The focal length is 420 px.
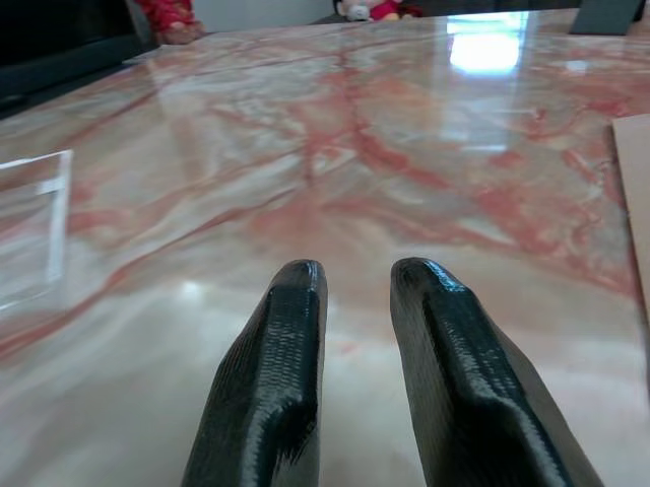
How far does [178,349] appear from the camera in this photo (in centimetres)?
16.0

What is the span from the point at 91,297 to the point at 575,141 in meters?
0.302

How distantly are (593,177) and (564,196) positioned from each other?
3.1 cm

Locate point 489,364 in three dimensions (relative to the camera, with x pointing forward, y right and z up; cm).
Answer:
(6.2, 2.4, -1.8)

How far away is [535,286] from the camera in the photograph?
173 millimetres

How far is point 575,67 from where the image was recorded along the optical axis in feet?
1.372

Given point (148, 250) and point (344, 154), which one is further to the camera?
point (344, 154)

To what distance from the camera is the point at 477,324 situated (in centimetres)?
6.9

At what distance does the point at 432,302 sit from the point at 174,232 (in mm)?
188

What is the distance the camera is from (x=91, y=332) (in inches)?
6.78

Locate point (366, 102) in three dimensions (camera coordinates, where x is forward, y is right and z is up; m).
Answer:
(0.379, 0.033, 0.129)

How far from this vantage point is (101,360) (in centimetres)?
15.9

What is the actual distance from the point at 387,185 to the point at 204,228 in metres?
0.109

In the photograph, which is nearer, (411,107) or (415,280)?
(415,280)

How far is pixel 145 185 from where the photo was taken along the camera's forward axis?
282mm

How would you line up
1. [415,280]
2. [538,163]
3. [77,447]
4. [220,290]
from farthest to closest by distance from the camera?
1. [538,163]
2. [220,290]
3. [77,447]
4. [415,280]

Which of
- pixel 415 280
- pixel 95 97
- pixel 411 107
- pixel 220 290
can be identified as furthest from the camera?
pixel 95 97

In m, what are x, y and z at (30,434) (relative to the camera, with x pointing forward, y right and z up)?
(0.136, -0.097, -0.062)

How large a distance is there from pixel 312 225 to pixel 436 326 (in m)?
0.158

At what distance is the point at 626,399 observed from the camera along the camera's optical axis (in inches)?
5.10

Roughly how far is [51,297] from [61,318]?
1.8cm

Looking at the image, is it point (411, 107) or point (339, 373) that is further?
point (411, 107)

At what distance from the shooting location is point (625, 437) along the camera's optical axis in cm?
12.0
